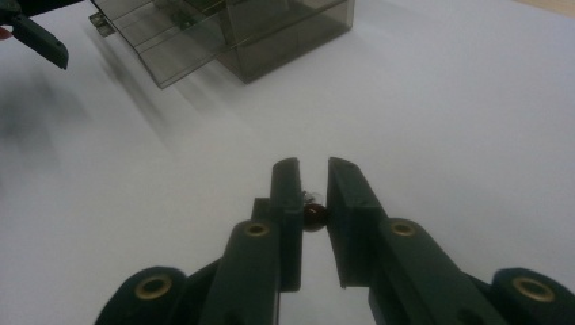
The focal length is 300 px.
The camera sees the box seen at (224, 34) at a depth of 23.1 centimeters.
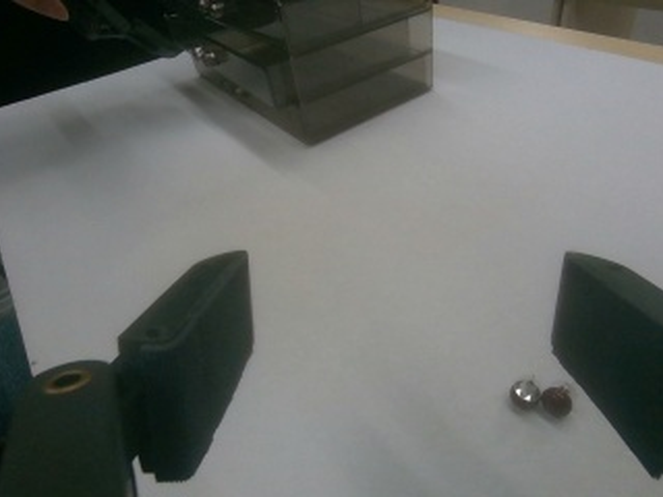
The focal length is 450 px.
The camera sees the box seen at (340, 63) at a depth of 33.0 centimeters.
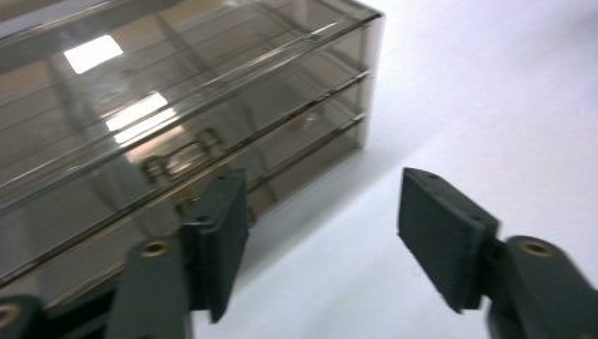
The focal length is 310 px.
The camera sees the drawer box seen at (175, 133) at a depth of 12.8 centimeters.
